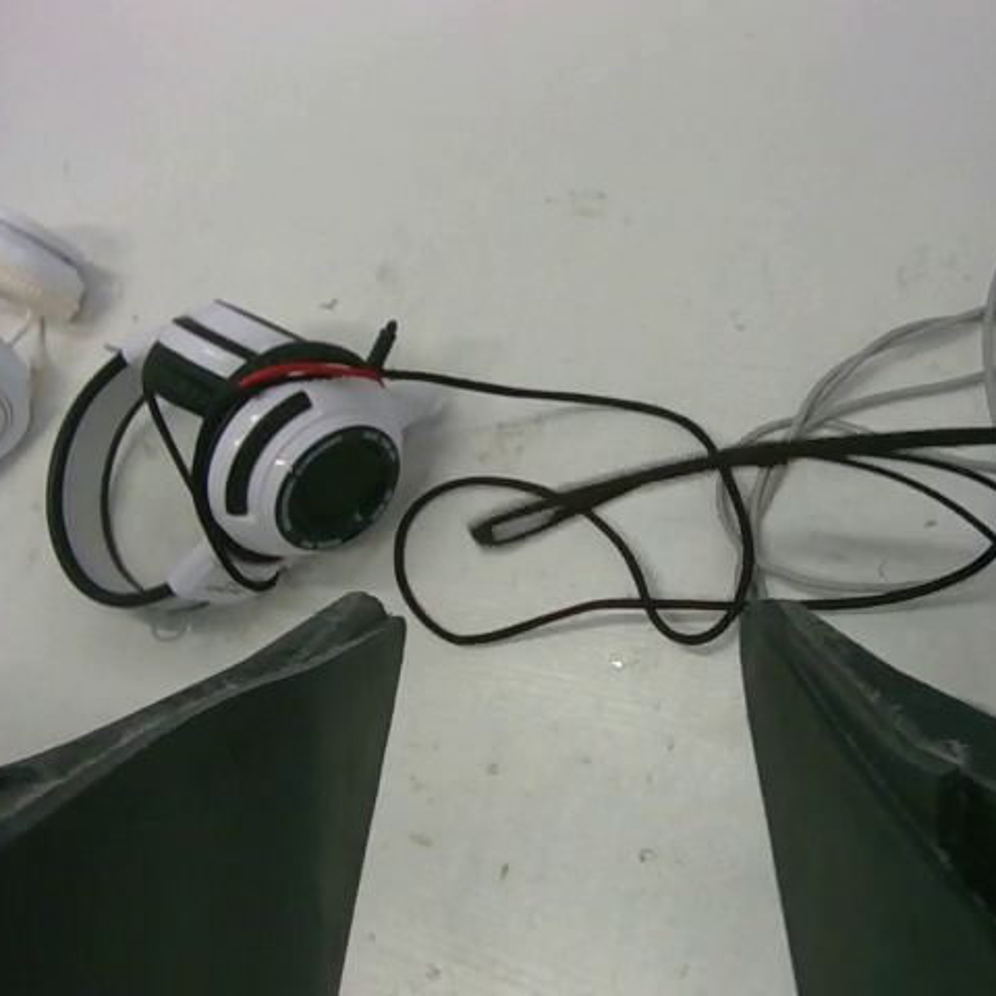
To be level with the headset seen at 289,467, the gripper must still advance 177mm.
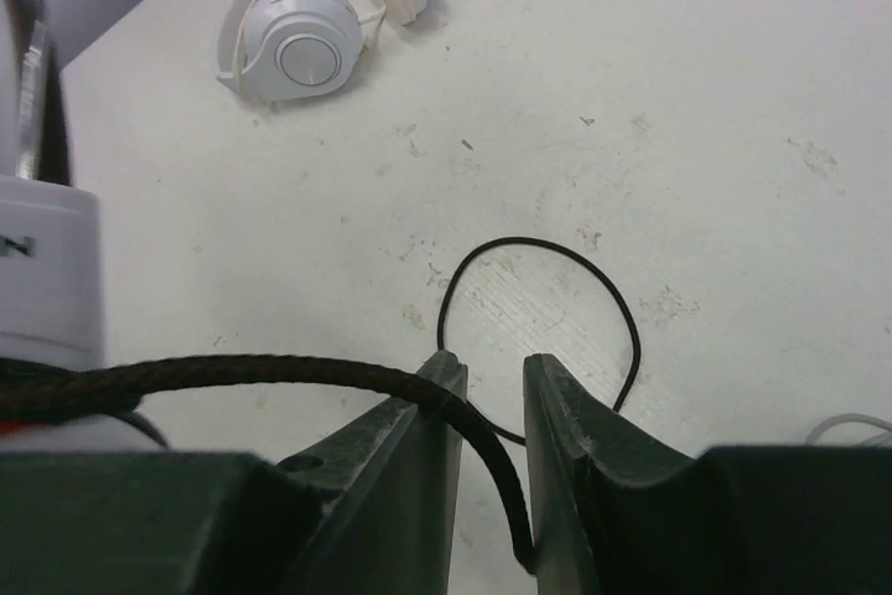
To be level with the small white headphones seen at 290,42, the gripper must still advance 318mm.
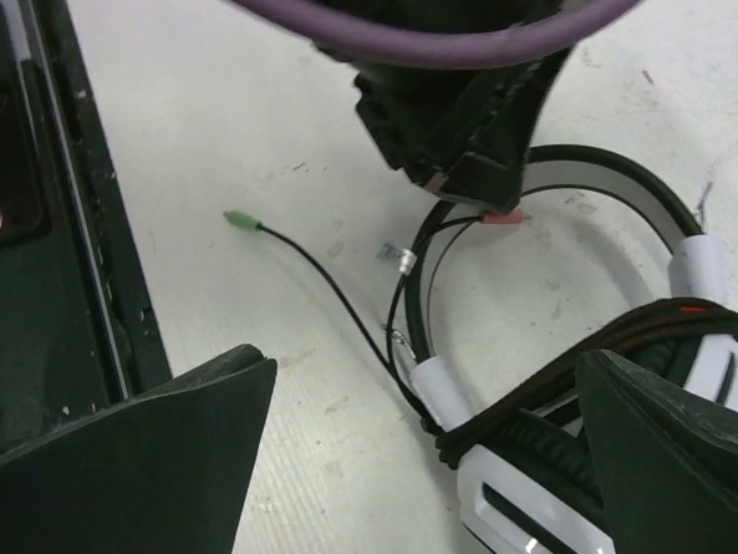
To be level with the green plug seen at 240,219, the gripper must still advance 162mm.
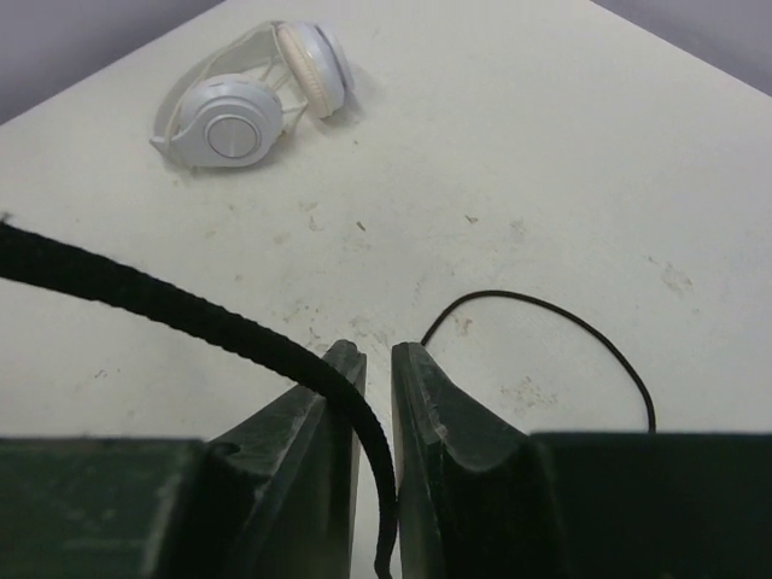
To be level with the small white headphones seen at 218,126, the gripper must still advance 312mm.
